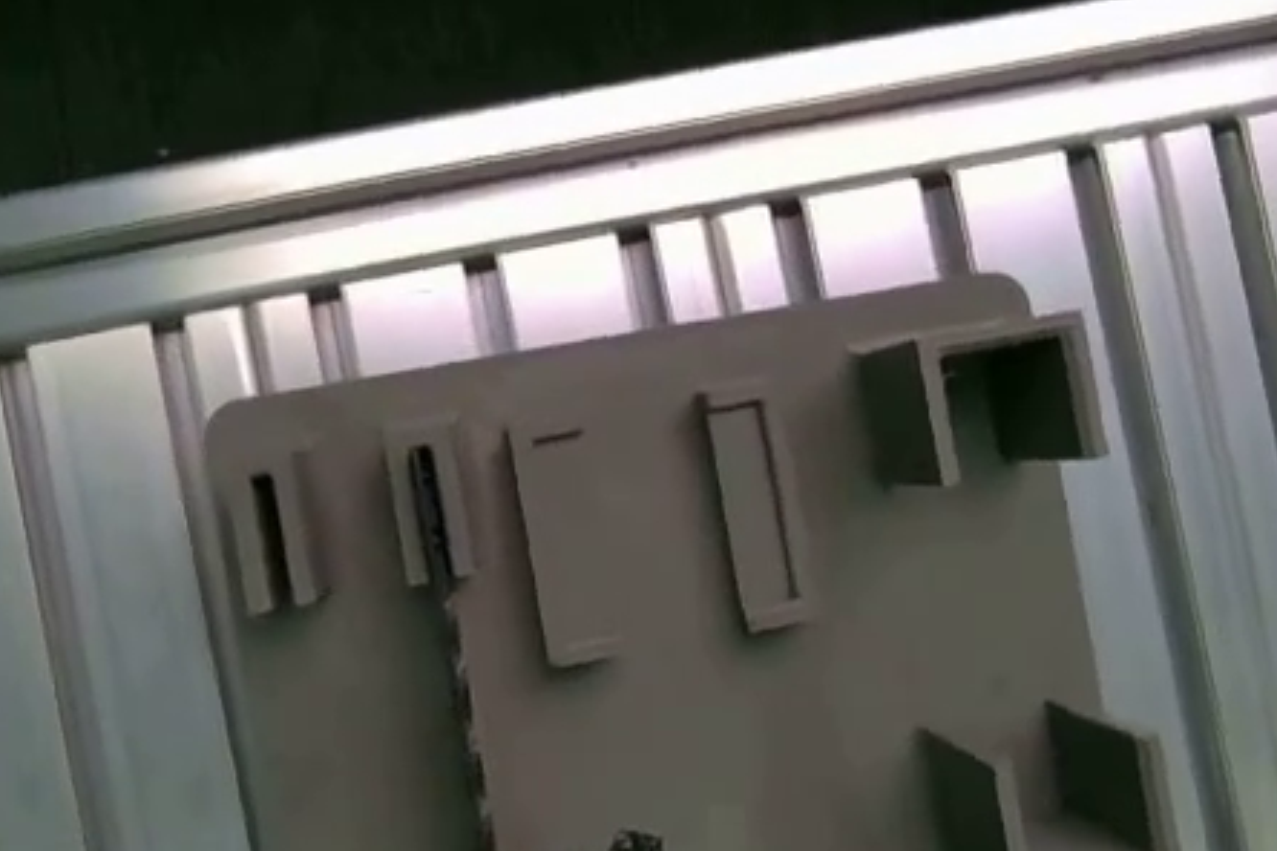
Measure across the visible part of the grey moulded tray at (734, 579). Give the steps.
Physical span ≈ 21.2 cm
Edges: (252, 807), (1094, 664)
Span in the image = sqrt((1094 - 252)^2 + (807 - 664)^2) = 854 px
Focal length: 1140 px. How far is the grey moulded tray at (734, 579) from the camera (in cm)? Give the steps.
Depth = focal length * physical span / span in the image = 1140 * 21.2 / 854 = 28.3 cm
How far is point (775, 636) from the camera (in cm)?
27.9
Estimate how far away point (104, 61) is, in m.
1.098
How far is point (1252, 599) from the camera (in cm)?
29.2
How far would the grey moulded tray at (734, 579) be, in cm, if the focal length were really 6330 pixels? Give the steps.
Depth = focal length * physical span / span in the image = 6330 * 21.2 / 854 = 157.1 cm
